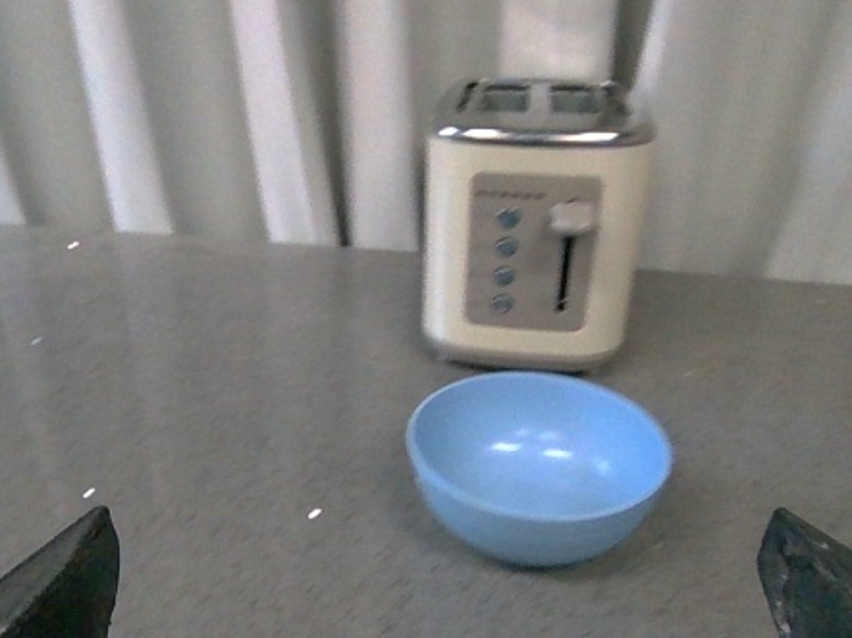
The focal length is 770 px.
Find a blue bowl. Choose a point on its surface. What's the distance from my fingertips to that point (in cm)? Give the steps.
Where the fingertips would meet: pixel (427, 535), depth ≈ 10.2 cm
Blue bowl: pixel (542, 469), depth ≈ 45.9 cm
Ahead = object depth - fingertip depth = 45.9 - 10.2 = 35.7 cm
Right of the fingertips ≈ 10.0 cm
Down from the fingertips ≈ 3.6 cm
Total distance = √(ahead² + right² + down²) = √(35.7² + 10.0² + 3.6²) = 37.2 cm
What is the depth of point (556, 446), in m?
0.465
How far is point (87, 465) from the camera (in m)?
0.495
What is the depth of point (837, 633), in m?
0.084
